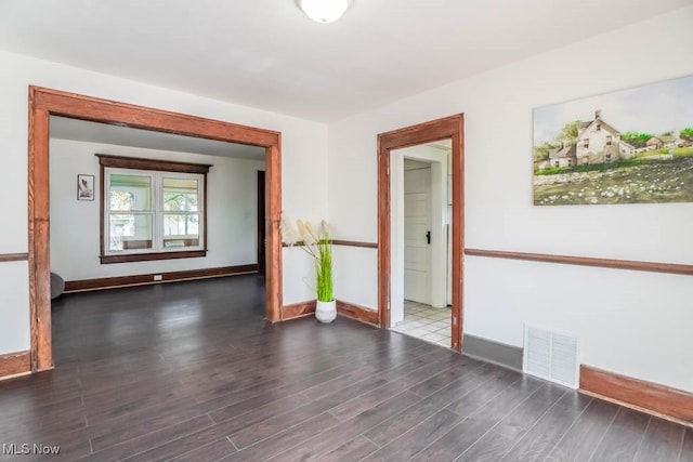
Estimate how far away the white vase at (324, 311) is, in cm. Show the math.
Endpoints: (326, 301), (326, 323)
Actual size: about 26.0 cm
Size in pixels = 323 - 301 = 22 px
Focal length: about 360 px
Depth = focal length * actual size / size in pixels = 360 * 26.0 / 22 = 425.5 cm
